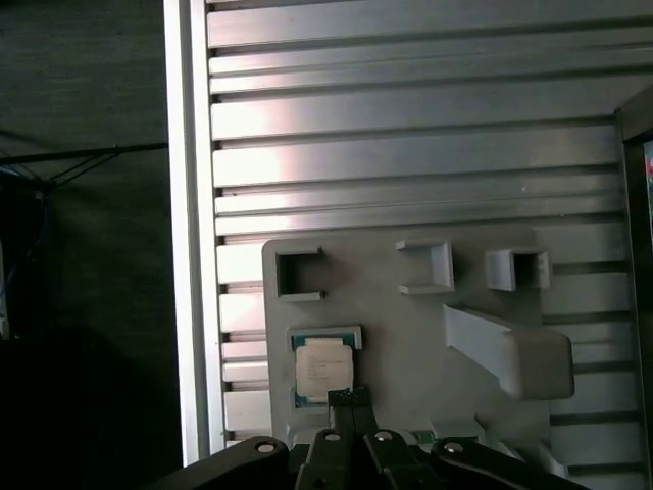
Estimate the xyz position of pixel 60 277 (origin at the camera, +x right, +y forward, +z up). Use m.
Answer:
(-0.786, 1.196, -0.083)

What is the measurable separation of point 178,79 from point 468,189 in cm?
26.0

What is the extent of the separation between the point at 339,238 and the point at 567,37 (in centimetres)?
25.1

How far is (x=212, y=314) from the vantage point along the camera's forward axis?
13.11 inches

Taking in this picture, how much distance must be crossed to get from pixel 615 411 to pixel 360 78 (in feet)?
1.105

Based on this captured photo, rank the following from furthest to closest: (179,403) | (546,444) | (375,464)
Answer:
1. (179,403)
2. (546,444)
3. (375,464)

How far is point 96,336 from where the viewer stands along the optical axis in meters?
1.185

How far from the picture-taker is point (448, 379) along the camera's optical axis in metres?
0.317

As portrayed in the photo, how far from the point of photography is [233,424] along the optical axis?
32.9 cm

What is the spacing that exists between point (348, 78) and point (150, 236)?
1.016 metres

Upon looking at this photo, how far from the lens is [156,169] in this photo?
1.205m

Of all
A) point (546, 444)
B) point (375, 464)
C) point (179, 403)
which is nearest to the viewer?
point (375, 464)

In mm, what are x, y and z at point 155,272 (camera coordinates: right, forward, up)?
(-496, 1186, -67)

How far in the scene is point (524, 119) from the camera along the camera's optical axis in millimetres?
328

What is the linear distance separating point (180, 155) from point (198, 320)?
138 millimetres

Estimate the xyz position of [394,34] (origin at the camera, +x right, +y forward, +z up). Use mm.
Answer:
(58, 336, 180)

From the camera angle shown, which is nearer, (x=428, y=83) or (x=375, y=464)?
(x=375, y=464)

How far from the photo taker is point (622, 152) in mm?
310

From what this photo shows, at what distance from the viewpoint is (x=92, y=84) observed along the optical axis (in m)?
1.235

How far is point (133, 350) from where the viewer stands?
3.869ft

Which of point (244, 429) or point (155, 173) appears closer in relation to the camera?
point (244, 429)

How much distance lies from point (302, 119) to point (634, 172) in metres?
0.261

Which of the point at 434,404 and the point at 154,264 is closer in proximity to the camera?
the point at 434,404
